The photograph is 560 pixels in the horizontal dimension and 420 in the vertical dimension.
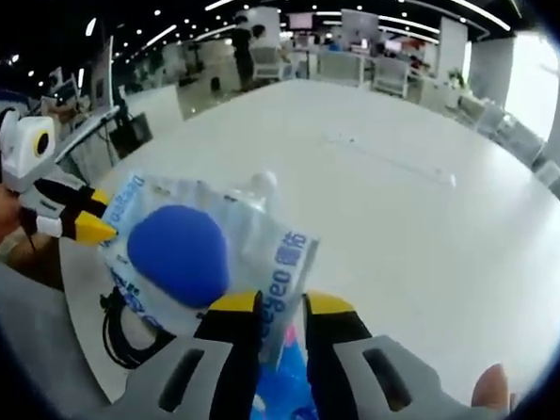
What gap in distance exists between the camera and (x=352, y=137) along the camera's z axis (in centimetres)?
40.0

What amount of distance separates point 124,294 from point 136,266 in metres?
0.030

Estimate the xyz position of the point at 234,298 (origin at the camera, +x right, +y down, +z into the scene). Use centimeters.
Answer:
(-2.4, 4.7, 9.7)

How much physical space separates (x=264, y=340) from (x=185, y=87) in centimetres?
611.1

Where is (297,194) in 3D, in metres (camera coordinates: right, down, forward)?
(0.025, -0.022, 0.283)

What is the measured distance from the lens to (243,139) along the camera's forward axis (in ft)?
1.360

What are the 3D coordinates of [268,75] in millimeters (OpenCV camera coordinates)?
(-160, -1891, 2365)

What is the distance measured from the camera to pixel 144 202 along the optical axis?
6.92 inches

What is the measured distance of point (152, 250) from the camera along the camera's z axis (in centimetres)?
14.5

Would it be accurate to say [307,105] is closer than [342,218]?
No

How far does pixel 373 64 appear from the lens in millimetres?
2009

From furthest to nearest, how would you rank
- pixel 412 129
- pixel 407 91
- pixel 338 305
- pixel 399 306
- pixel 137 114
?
1. pixel 407 91
2. pixel 137 114
3. pixel 412 129
4. pixel 399 306
5. pixel 338 305

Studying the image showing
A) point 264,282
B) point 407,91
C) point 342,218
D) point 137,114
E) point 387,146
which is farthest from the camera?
point 407,91

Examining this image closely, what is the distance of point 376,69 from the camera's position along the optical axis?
2.036 metres

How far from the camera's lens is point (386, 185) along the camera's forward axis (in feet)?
0.939

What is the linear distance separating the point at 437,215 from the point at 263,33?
3.127 m

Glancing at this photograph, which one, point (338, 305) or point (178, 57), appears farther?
point (178, 57)

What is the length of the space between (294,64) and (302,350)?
3651 millimetres

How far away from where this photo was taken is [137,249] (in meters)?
0.147

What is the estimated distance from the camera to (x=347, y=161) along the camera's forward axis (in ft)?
1.097

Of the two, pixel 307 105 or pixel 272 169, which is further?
pixel 307 105

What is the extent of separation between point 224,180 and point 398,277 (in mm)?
287

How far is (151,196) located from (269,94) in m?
0.674
